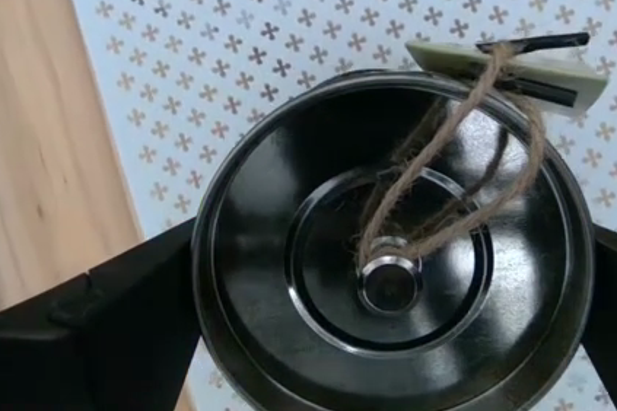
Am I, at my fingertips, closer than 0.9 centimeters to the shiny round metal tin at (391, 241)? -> No.
